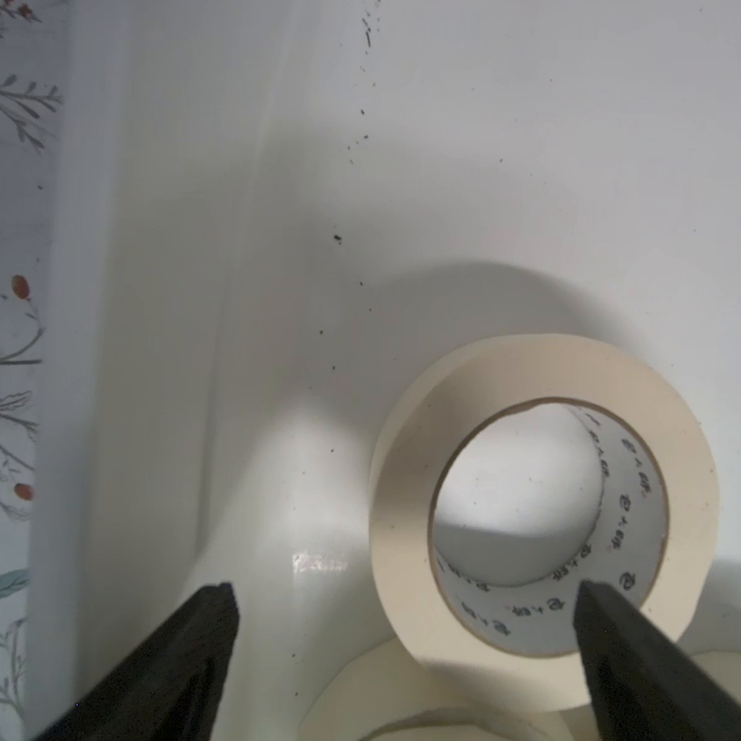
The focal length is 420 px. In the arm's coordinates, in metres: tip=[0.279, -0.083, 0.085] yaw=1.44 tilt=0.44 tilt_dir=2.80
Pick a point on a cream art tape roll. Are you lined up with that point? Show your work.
Cream art tape roll: at (493, 636)
Spot straight below the gripper: (389, 535)
Error right in the picture ≈ 0.036 m
Error up in the picture ≈ -0.037 m
Picture right, in the arm's axes = (cos(yaw), sin(yaw)) = (cos(1.44), sin(1.44)) = (0.130, 0.991)
Picture up, in the arm's axes = (-sin(yaw), cos(yaw)) = (-0.991, 0.130)
Move = error right × picture right + error up × picture up = 0.036 × (0.130, 0.991) + (-0.037) × (-0.991, 0.130) = (0.041, 0.031) m
Goal = tip + move = (0.279, -0.083) + (0.041, 0.031) = (0.320, -0.052) m
Distance to move = √(0.041² + 0.031²) = 0.051 m
Lined up (within 0.02 m)? 0.051 ≥ 0.02, so no
